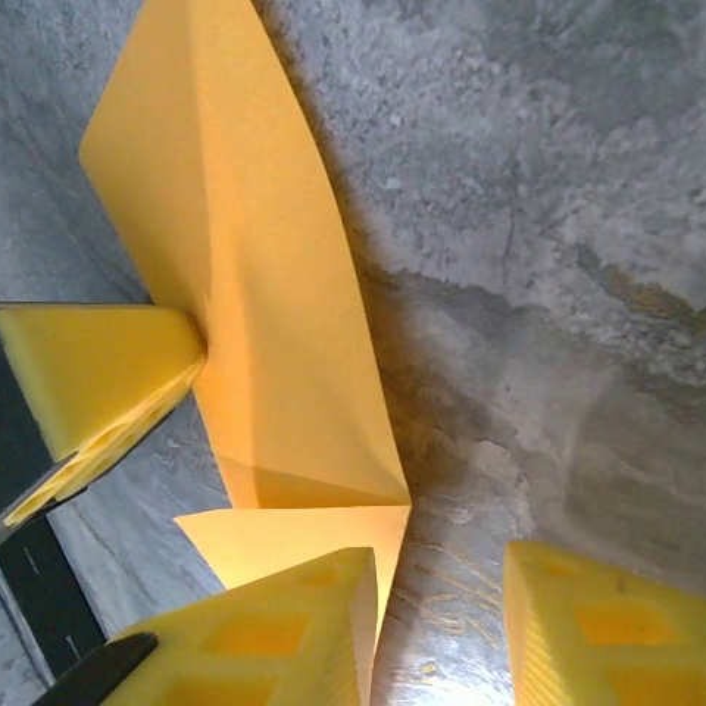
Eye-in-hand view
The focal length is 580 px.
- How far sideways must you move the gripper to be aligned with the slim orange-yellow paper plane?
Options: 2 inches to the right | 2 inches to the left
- 2 inches to the left
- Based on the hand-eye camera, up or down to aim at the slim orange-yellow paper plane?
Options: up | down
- up
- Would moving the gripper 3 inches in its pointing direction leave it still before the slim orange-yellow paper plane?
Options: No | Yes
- No
